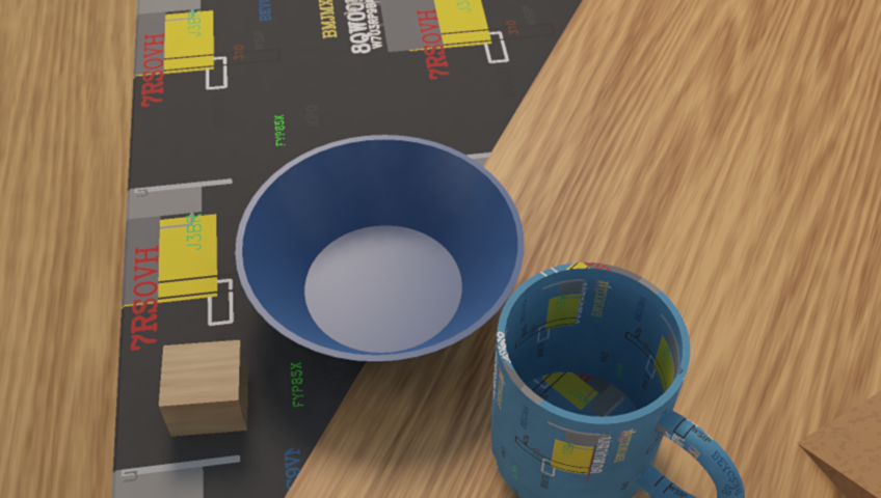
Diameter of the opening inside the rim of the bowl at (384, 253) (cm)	12 cm
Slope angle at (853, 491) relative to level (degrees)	90 deg
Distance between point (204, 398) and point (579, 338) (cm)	16 cm
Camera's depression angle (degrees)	52 deg
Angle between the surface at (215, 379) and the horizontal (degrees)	0 deg
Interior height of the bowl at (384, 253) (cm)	4 cm
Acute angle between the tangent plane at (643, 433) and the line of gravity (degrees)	0 deg
